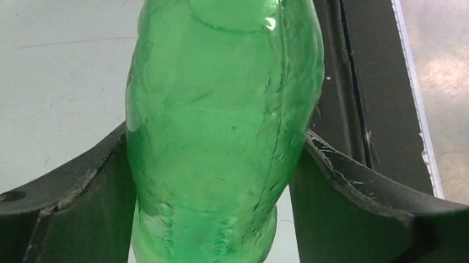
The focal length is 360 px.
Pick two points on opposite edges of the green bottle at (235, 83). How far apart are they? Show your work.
Physical size ≈ 5.4 cm
Opposite edges: (127, 83), (320, 83)
Size in the image = 320 - 127 = 193 px
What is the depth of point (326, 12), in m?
0.400
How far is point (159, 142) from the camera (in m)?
0.097
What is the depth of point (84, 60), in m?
0.369
